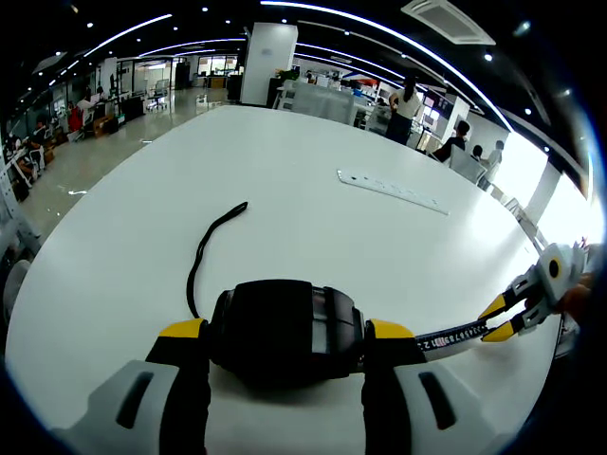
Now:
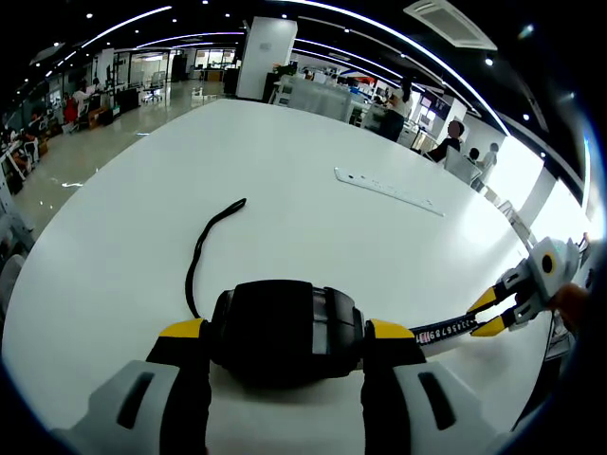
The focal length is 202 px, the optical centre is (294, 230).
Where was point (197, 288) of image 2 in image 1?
[199, 290]
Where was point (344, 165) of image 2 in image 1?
[347, 166]
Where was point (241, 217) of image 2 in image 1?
[243, 220]
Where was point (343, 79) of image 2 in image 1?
[346, 82]
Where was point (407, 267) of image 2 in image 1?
[412, 267]
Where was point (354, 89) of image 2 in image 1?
[357, 92]
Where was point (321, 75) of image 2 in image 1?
[323, 79]
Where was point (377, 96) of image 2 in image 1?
[380, 98]
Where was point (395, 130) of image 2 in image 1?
[400, 132]
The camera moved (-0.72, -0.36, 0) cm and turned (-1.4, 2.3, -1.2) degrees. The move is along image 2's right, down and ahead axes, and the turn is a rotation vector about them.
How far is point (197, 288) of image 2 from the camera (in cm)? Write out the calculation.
Match in image 1: (199, 290)
Lens distortion: too large to triangulate
Estimated depth ≈ 15.3 cm
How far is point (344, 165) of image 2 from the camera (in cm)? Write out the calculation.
Match in image 1: (347, 166)
Lens distortion: small
With the camera's turn undone = (347, 166) rotated by (1.4, -2.3, 1.2) degrees = (340, 162)
Shift in x = 340 − 344 = -4 px, too small to triangulate
Estimated depth ≈ 41.4 cm
